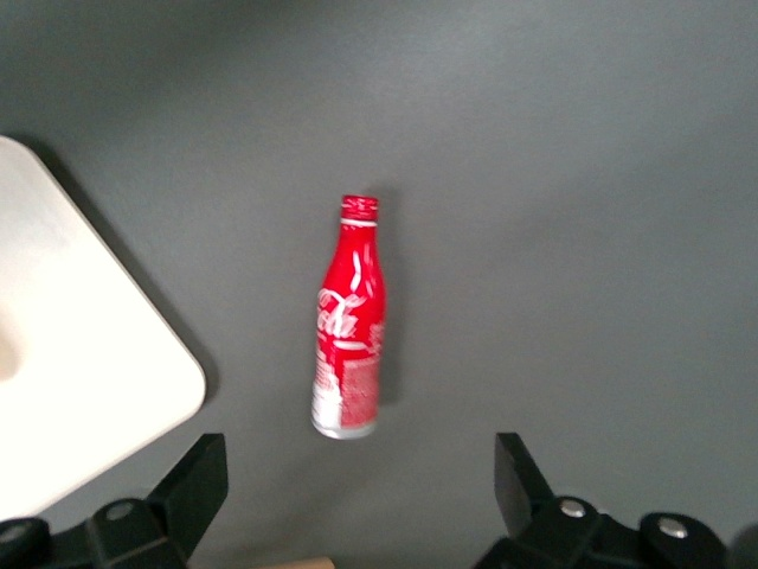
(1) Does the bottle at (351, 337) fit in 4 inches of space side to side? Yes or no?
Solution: Yes.
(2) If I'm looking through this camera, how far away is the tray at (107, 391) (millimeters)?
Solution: 386 millimeters.
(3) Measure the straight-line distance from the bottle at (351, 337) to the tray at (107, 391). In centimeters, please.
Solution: Just about 22.6 centimeters.
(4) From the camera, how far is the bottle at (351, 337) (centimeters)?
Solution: Looks like 32.9 centimeters.
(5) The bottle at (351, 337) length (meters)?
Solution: It's about 0.185 meters long.
